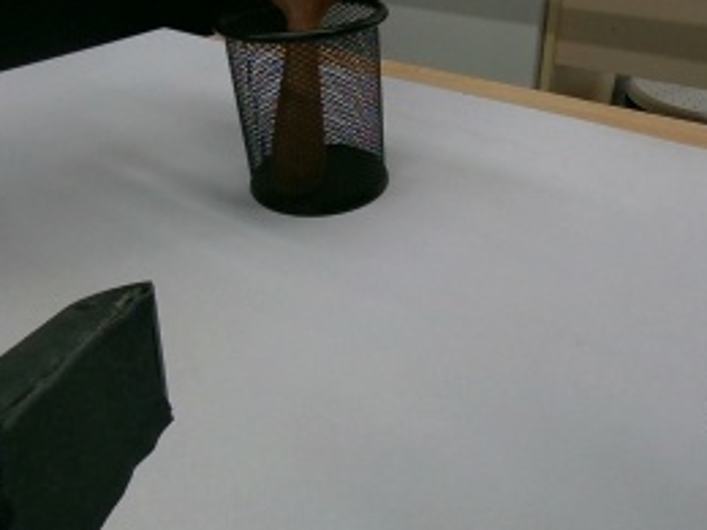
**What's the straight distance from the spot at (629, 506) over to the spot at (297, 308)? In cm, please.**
~15.2 cm

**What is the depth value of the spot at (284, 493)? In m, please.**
Estimated at 0.191 m.

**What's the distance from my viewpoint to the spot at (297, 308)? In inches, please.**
Its depth is about 10.5 in.

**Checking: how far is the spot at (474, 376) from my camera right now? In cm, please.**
It's 22.7 cm away.

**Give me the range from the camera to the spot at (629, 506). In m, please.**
The camera is 0.178 m from the spot at (629, 506).

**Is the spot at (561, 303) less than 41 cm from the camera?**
yes

